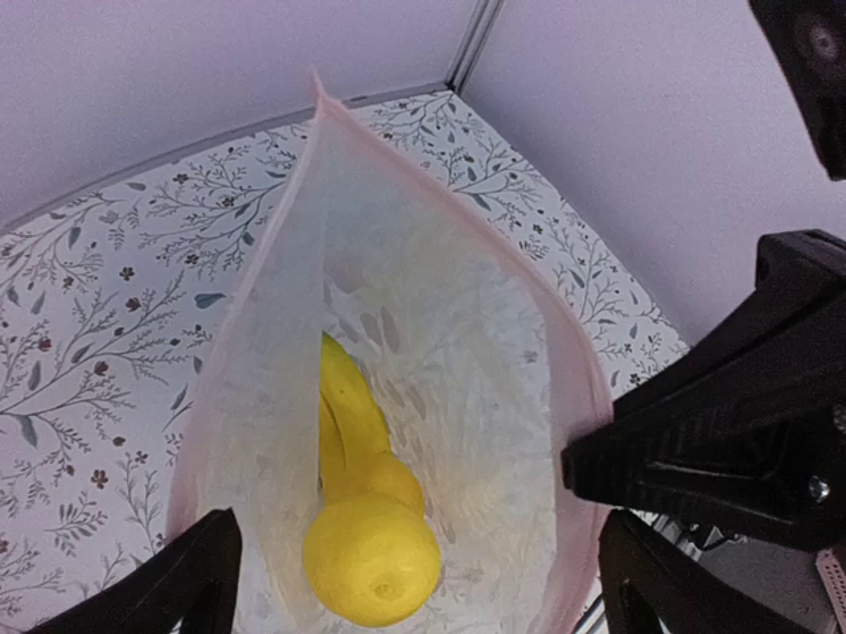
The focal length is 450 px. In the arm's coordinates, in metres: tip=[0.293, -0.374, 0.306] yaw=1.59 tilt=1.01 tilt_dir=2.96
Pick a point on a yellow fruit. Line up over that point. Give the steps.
Yellow fruit: at (372, 554)
Going straight down, the gripper lands at: (339, 542)
Offset right in the image ≈ 0.015 m
Offset up in the image ≈ -0.005 m
Image right, in the arm's axes = (cos(yaw), sin(yaw)) = (cos(1.59), sin(1.59)) = (-0.019, 1.000)
Image up, in the arm's axes = (-sin(yaw), cos(yaw)) = (-1.000, -0.019)
Move = offset right × image right + offset up × image up = 0.015 × (-0.019, 1.000) + (-0.005) × (-1.000, -0.019) = (0.005, 0.015) m
Target = tip + move = (0.293, -0.374) + (0.005, 0.015) = (0.298, -0.359) m
Distance to move = √(0.005² + 0.015²) = 0.016 m
Already lined up (within 0.02 m)? 0.016 < 0.02, so yes
